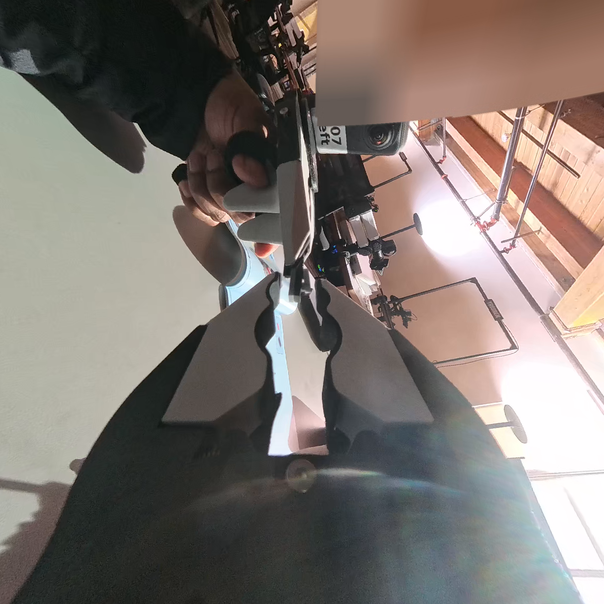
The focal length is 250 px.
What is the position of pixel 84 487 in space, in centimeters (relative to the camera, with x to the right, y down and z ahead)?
(-4.4, 3.8, 5.1)

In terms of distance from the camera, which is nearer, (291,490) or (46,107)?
(291,490)

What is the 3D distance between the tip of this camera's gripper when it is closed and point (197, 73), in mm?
176

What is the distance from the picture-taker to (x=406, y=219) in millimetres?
4829

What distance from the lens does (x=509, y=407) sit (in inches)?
113.46

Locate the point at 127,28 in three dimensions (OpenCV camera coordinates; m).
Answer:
(-0.108, -0.171, 0.158)

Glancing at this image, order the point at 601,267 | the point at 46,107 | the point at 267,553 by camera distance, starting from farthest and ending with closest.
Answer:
1. the point at 601,267
2. the point at 46,107
3. the point at 267,553

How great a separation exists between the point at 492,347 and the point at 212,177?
421.2 cm

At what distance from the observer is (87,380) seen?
139 millimetres

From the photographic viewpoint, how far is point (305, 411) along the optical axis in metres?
0.380

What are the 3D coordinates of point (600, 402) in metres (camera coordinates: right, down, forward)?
(3.217, 1.081, 2.735)

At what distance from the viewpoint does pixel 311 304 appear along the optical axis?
502 mm

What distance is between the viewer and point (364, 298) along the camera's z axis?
163.9 centimetres

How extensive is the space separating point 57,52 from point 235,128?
104mm

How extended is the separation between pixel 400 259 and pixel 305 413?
4.641 meters

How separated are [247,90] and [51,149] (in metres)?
0.141

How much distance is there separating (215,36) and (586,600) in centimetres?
665.7

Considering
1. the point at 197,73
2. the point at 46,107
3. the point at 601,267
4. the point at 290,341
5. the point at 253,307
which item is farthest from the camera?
the point at 601,267

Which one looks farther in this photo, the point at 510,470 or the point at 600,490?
the point at 600,490

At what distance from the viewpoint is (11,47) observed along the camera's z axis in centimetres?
13.8

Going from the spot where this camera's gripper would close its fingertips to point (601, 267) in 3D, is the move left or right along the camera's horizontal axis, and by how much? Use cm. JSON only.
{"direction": "right", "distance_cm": 262.1}

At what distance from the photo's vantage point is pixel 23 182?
140 millimetres

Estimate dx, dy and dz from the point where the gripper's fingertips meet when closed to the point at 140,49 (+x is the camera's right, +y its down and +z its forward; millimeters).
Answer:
(-104, -150, 13)

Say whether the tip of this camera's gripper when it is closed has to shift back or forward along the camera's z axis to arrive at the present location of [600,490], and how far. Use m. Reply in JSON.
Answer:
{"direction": "forward", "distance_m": 2.419}

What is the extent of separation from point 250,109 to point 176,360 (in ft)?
0.663

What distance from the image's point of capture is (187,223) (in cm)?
25.9

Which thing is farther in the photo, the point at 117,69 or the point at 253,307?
the point at 117,69
